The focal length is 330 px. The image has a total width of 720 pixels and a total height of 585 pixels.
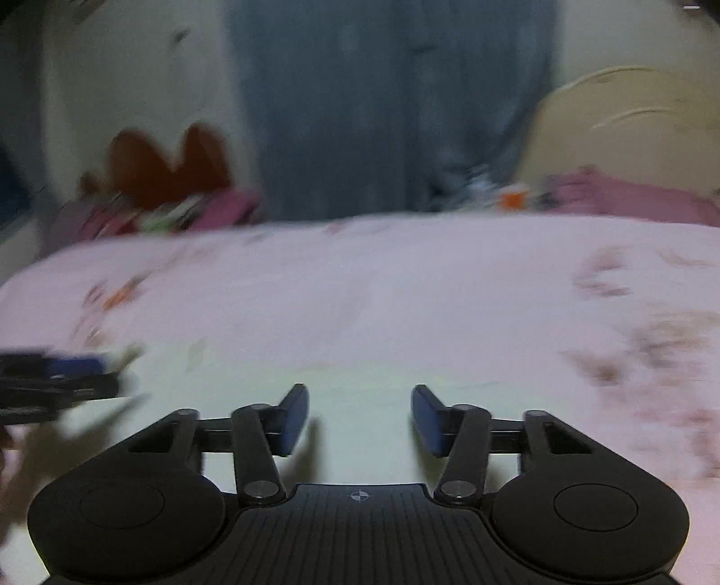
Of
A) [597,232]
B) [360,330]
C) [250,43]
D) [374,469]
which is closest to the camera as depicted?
[374,469]

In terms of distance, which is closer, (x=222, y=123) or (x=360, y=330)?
(x=360, y=330)

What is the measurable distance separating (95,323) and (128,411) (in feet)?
0.603

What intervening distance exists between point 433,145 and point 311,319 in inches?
49.49

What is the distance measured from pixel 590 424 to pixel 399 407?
128mm

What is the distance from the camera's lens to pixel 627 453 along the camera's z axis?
14.4 cm

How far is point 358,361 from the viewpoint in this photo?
0.784 ft

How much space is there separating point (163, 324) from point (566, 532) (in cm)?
36.2

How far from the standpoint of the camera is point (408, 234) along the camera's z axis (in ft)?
1.199

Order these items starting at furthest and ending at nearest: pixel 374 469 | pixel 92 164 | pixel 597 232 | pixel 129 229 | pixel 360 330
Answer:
1. pixel 92 164
2. pixel 129 229
3. pixel 597 232
4. pixel 360 330
5. pixel 374 469

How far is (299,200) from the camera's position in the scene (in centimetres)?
151.9

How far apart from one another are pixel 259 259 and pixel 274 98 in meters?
1.244

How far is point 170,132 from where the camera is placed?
1.407 m

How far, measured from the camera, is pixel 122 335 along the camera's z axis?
0.305m

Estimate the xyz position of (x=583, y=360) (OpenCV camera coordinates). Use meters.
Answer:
(0.166, 0.035, 0.205)

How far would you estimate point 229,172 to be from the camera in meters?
1.500

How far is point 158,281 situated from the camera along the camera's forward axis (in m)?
0.377

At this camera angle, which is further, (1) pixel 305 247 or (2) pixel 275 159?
(2) pixel 275 159

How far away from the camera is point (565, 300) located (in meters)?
0.253

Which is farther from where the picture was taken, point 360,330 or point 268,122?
point 268,122

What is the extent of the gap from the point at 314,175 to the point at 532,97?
1.028m

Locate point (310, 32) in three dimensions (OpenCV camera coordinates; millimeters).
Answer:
(-202, -1163, 1013)

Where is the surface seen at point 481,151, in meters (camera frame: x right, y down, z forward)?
(0.515, -0.682, 1.228)
